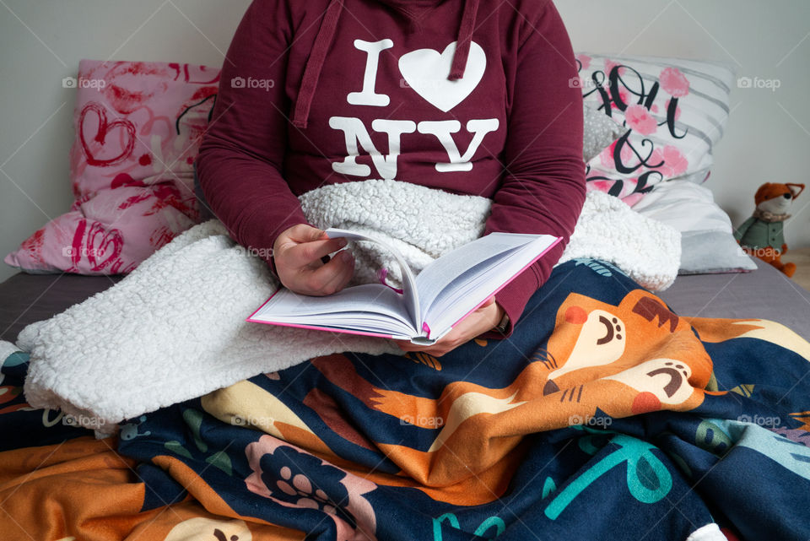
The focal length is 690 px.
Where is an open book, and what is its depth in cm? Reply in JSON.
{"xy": [417, 294], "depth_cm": 54.5}
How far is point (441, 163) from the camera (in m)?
0.82
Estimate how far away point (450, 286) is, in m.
0.59
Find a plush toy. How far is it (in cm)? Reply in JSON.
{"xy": [769, 224], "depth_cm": 134.8}
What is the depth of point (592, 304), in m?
0.73
